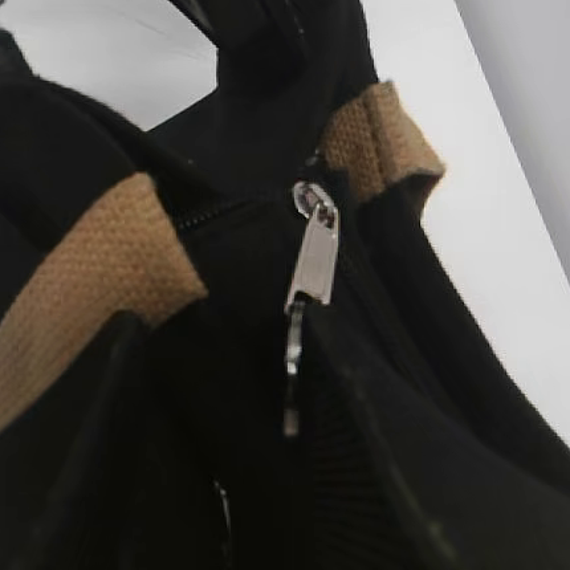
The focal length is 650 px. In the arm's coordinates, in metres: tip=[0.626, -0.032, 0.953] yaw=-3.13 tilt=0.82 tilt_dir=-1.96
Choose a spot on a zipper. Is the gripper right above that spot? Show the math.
Zipper: at (244, 206)
Going straight down, the gripper lands at: (227, 364)
Error right in the picture ≈ -0.001 m
Error up in the picture ≈ 0.027 m
Picture right, in the arm's axes = (cos(yaw), sin(yaw)) = (cos(-3.13), sin(-3.13)) = (-1.000, -0.012)
Picture up, in the arm's axes = (-sin(yaw), cos(yaw)) = (0.012, -1.000)
Move = error right × picture right + error up × picture up = -0.001 × (-1.000, -0.012) + 0.027 × (0.012, -1.000) = (0.001, -0.027) m
New position = tip + move = (0.626, -0.032) + (0.001, -0.027) = (0.627, -0.059) m
Length of the move = √(0.001² + (-0.027)²) = 0.027 m
Lined up (within 0.02 m)? 0.027 ≥ 0.02, so no
